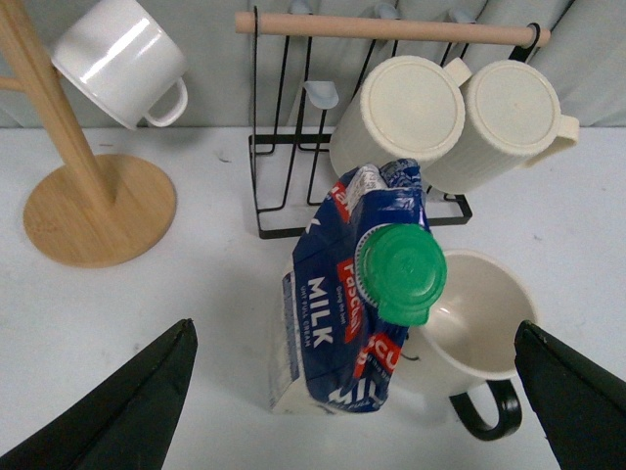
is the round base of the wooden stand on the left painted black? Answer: No, the round base is a light natural wood color.
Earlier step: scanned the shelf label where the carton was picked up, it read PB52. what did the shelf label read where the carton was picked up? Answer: The shelf label read PB52.
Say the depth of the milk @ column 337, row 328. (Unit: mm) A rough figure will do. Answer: 191 mm
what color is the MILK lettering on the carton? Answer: The MILK lettering is white on a dark blue background.
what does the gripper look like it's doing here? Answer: handling the carton near the mugs
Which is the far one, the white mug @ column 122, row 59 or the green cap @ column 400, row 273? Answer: the white mug
